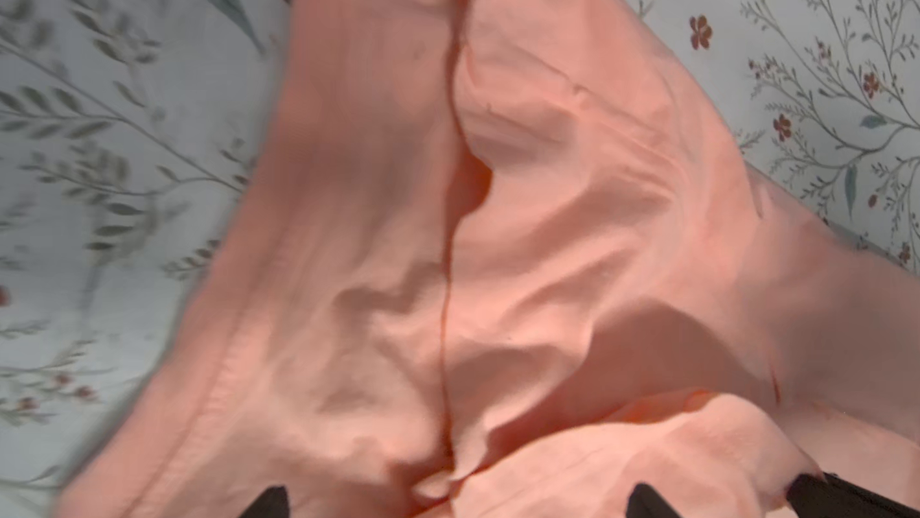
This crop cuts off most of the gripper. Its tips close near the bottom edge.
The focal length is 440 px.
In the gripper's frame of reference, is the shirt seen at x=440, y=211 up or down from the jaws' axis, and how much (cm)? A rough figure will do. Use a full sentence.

The TCP, moving up or down in the end effector's frame to center on the shirt seen at x=440, y=211, needs to go 3 cm up.

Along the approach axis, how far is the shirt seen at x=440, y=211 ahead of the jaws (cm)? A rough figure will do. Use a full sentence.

Ignoring sideways offset, the shirt seen at x=440, y=211 is ahead of the fingertips along the gripper's pointing direction by 10 cm.

